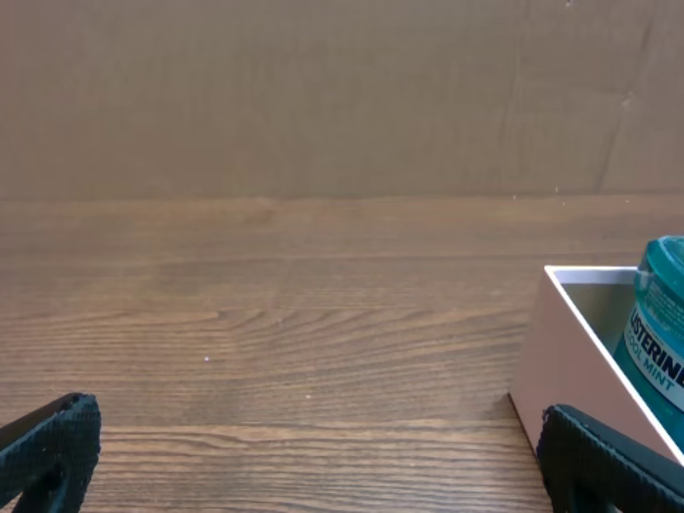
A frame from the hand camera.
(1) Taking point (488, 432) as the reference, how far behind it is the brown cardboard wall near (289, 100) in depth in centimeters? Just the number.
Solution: 25.0
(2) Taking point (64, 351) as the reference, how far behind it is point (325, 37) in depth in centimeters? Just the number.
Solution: 16.4
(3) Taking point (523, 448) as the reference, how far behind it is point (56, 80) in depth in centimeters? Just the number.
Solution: 23.0
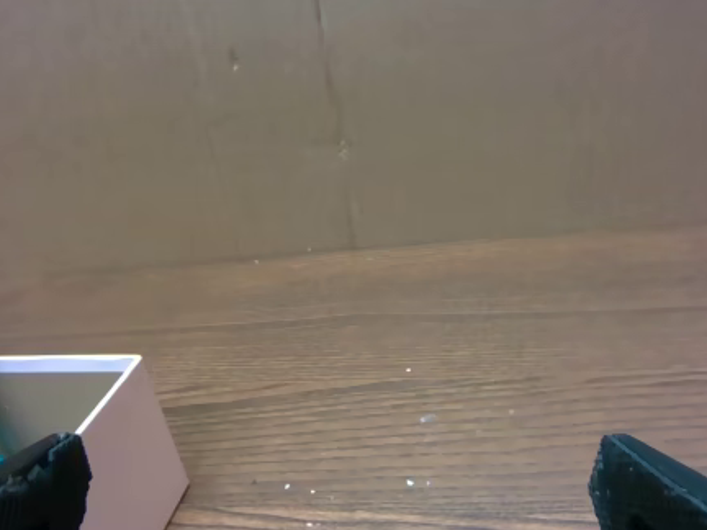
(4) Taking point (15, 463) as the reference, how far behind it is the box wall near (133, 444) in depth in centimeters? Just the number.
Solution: 20.6
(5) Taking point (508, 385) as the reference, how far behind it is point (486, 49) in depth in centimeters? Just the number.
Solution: 13.9
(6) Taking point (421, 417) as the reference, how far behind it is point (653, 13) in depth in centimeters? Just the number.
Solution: 12.7
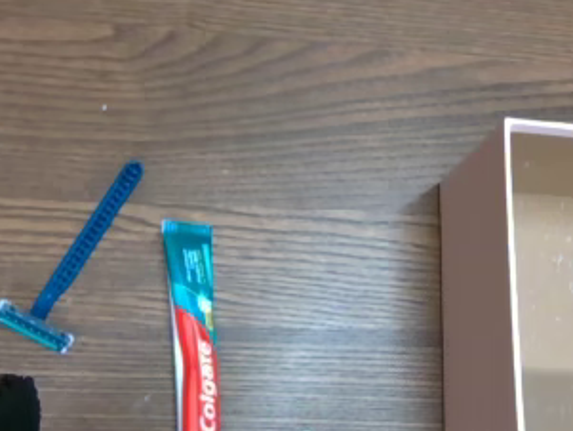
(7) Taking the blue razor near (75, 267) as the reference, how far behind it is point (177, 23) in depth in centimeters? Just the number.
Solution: 5.7
